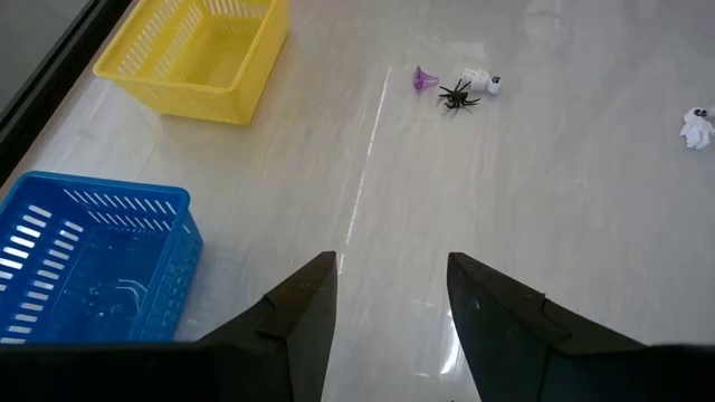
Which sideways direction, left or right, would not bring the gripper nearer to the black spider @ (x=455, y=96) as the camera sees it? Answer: Left.
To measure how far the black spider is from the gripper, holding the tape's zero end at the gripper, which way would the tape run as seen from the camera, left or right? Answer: Right.
